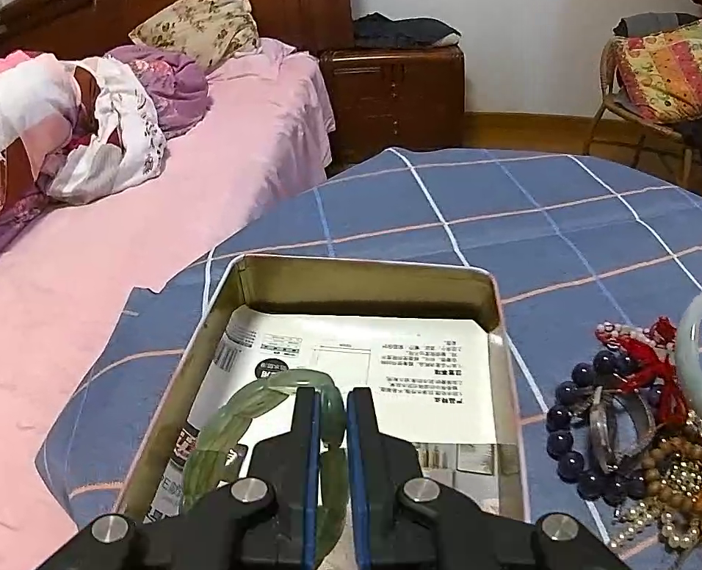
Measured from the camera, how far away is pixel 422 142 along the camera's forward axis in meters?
1.690

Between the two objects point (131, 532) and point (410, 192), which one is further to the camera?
point (410, 192)

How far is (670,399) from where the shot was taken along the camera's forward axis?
0.188 metres

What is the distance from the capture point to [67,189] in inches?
29.84

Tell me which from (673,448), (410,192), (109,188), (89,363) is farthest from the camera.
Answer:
(109,188)

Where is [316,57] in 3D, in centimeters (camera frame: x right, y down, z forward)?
(-12.2, -84.7, 153.6)

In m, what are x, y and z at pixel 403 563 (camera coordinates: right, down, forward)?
(0.009, 0.043, 0.061)

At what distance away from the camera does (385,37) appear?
1.558 meters

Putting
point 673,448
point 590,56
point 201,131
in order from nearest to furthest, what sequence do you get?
point 673,448, point 201,131, point 590,56

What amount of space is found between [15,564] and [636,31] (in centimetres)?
197.6

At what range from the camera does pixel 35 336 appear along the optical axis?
0.491 metres

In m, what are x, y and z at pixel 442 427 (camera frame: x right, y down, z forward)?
(0.046, 0.071, 0.217)

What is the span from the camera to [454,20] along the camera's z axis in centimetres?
171.9

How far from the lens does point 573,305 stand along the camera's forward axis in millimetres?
279

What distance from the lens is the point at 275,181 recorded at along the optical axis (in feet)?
2.907

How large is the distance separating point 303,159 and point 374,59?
25.97 inches

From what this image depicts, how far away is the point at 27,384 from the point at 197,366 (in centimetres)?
37.6

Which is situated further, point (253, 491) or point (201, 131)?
point (201, 131)

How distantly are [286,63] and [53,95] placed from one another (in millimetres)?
939

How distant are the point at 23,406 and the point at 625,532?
0.555 m

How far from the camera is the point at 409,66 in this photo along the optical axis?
1509 mm

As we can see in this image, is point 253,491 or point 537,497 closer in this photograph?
point 253,491

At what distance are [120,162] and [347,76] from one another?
1.026 m
